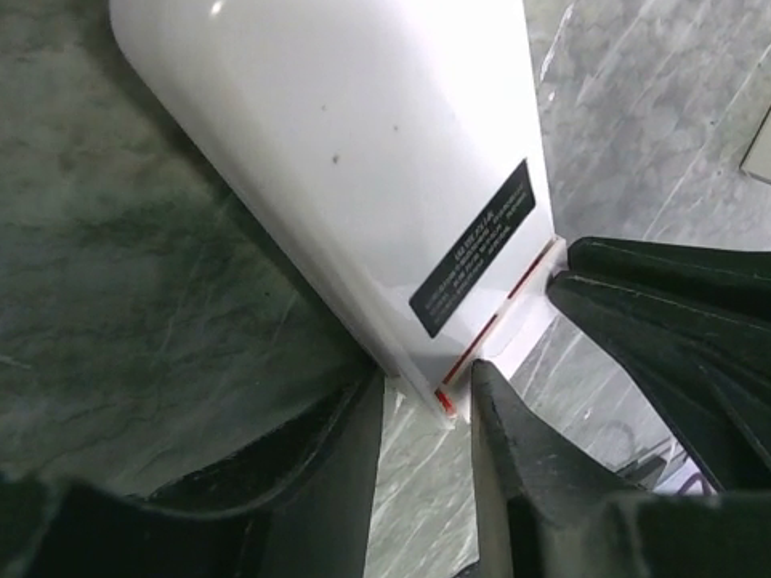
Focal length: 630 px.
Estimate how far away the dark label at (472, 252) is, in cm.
12.7
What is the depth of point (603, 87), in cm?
17.2
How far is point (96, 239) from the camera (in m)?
0.085
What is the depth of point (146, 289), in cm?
9.5
